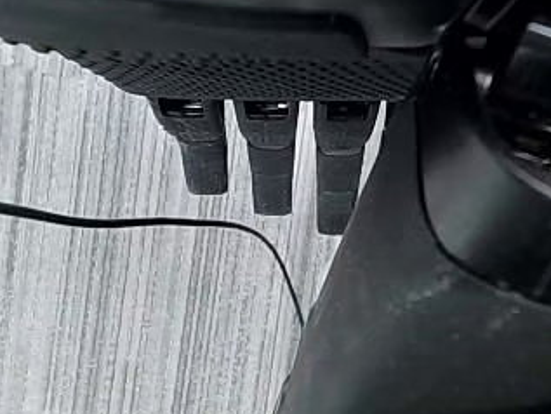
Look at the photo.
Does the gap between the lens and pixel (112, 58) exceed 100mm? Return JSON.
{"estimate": false}
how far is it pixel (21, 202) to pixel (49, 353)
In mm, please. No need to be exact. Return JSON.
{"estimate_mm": 190}
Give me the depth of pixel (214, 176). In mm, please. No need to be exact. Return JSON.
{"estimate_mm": 154}
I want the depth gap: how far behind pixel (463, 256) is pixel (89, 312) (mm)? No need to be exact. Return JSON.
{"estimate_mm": 617}
